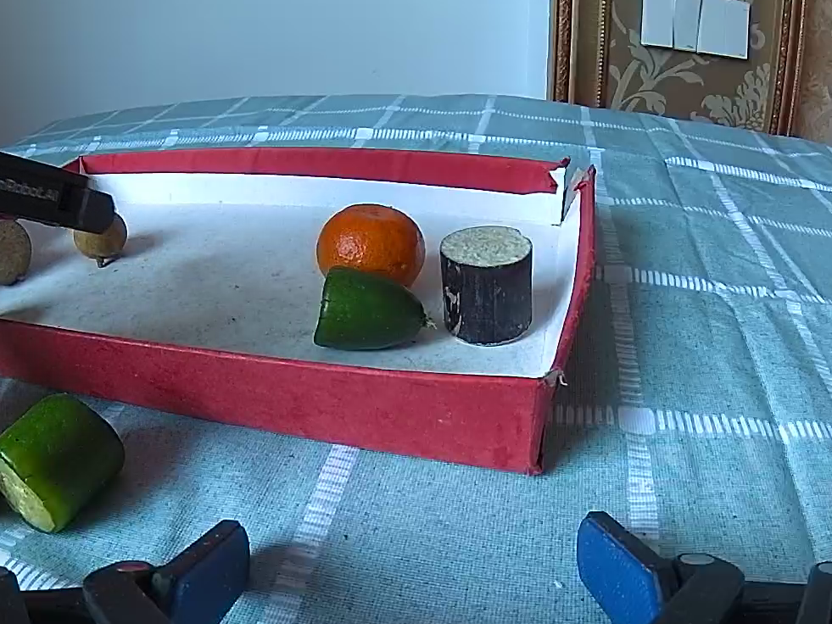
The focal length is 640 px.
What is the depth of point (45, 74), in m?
0.767
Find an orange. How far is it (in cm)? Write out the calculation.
Position in the image: (366, 236)
Opposite edges: (320, 234), (424, 250)
Size in pixels = sqrt((424 - 320)^2 + (250 - 234)^2) = 105 px
True size ≈ 4.2 cm
Distance from the camera = focal length * true size / size in pixels = 640 * 4.2 / 105 = 25.6 cm
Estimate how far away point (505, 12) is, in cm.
78.0
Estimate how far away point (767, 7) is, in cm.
70.2
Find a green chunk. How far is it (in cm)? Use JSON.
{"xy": [60, 451], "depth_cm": 16.0}
